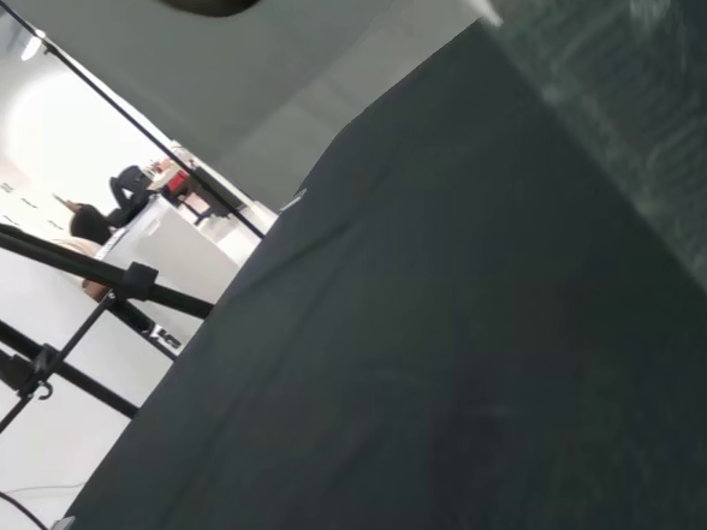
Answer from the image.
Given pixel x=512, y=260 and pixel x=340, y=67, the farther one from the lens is pixel x=340, y=67.
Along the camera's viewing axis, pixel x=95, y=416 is 2.33 meters out.
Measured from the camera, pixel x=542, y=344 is 0.27 meters away.
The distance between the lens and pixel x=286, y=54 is 1.91 meters.
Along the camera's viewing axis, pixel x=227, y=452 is 0.44 meters out.
